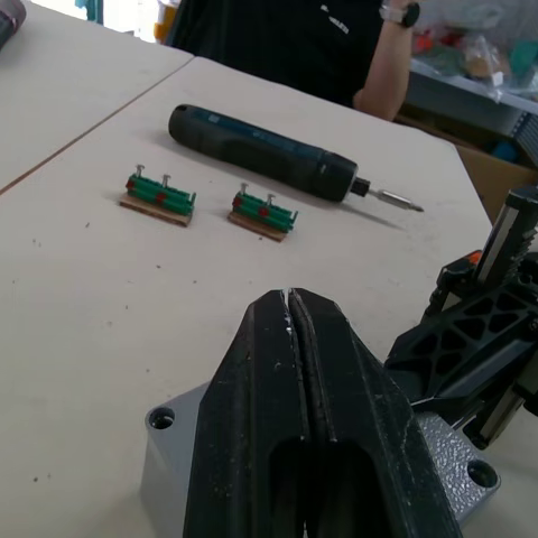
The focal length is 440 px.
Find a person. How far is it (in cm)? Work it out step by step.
Position in the image: (335, 45)
Endpoints: (175, 26), (409, 61)
Size in the image = √((409 - 175)² + (61 - 26)²) = 237 px
Actual size ≈ 48.7 cm
Distance = focal length × actual size / size in the image = 440 × 48.7 / 237 = 90.4 cm
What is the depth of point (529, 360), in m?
0.158
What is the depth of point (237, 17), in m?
0.858
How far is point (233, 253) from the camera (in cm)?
29.1
